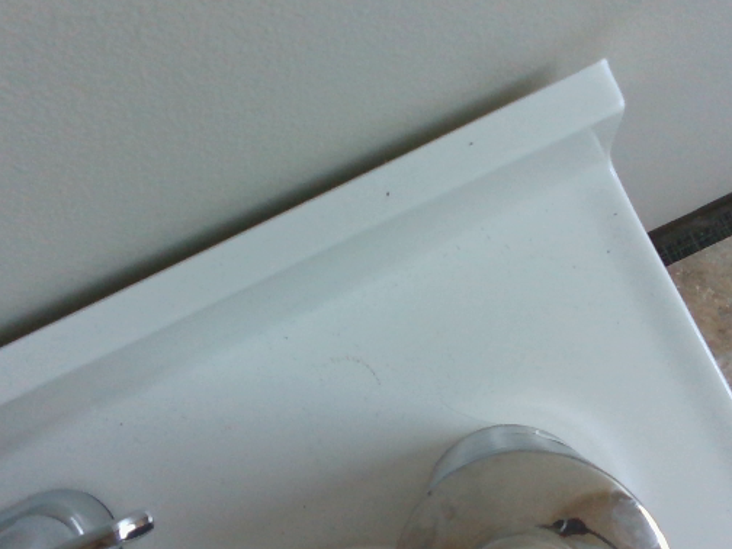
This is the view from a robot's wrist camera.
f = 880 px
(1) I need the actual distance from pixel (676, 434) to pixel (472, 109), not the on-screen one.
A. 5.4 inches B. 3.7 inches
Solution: A.
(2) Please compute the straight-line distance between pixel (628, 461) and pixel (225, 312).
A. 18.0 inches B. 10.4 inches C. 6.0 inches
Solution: C.
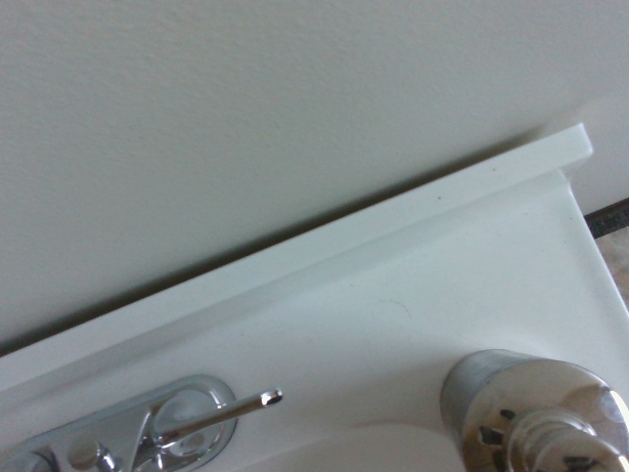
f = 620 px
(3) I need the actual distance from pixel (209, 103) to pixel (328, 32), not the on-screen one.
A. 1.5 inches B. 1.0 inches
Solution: A.
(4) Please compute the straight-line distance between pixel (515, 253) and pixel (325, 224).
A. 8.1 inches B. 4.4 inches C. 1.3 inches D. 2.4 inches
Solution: B.
